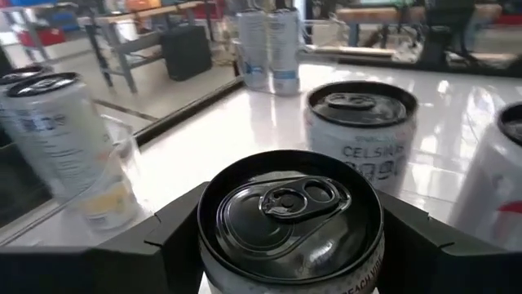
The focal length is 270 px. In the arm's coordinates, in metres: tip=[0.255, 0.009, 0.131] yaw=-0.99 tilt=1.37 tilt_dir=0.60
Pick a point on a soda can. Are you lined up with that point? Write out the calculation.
Soda can: at (291, 220)
Where the gripper would land if lowered straight down: (287, 195)
Error right in the image ≈ -0.001 m
Error up in the image ≈ -0.034 m
Image right, in the arm's axes = (cos(yaw), sin(yaw)) = (cos(-0.99), sin(-0.99)) = (0.549, -0.836)
Image up, in the arm's axes = (-sin(yaw), cos(yaw)) = (0.836, 0.549)
Move = error right * image right + error up * image up = -0.001 * (0.549, -0.836) + (-0.034) * (0.836, 0.549) = (-0.029, -0.018) m
New position = tip + move = (0.255, 0.009) + (-0.029, -0.018) = (0.226, -0.009) m
Length of the move = sqrt((-0.029)^2 + (-0.018)^2) = 0.034 m
Lined up (within 0.02 m)? 0.034 >= 0.02, so no
